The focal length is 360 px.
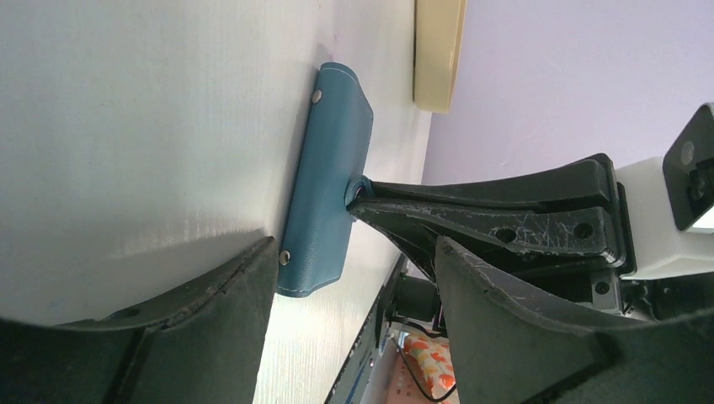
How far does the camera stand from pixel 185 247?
103 mm

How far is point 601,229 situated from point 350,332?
0.250 m

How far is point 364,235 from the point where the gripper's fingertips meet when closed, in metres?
0.181

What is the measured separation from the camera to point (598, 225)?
15.7 cm

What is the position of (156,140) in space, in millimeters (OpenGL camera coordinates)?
(-48, 15, -86)

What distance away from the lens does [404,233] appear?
0.207 m

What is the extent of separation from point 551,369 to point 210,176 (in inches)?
3.81

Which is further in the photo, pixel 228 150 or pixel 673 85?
pixel 673 85

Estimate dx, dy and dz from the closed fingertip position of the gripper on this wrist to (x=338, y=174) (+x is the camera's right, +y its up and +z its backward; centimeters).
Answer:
(-0.8, 3.2, -2.7)

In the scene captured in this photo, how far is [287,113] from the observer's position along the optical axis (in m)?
0.147

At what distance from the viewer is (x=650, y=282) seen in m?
0.199

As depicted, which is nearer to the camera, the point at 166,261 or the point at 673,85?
the point at 166,261

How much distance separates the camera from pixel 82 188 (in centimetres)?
7.1

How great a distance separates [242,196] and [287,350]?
0.346ft

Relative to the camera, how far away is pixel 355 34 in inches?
8.21

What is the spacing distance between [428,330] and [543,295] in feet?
1.683

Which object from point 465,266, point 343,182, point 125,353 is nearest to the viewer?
point 125,353

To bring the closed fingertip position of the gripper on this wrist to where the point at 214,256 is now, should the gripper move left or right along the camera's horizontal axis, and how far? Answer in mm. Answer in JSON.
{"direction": "left", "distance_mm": 45}

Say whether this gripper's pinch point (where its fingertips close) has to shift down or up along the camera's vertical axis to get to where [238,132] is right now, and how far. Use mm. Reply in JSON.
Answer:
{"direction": "up", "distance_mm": 41}

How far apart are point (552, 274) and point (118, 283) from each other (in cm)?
17.7

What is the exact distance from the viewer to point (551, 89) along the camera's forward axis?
700 mm

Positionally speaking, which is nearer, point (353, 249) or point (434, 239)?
point (434, 239)

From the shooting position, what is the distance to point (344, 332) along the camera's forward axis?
0.325 meters

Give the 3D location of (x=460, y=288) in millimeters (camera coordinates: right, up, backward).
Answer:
(32, -26, -112)

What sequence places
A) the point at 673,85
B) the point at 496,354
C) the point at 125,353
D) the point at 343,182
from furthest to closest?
the point at 673,85 > the point at 343,182 > the point at 496,354 > the point at 125,353

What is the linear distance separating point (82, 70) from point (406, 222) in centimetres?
15.6

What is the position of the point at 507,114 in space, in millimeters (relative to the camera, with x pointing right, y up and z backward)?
(303, 183, -736)
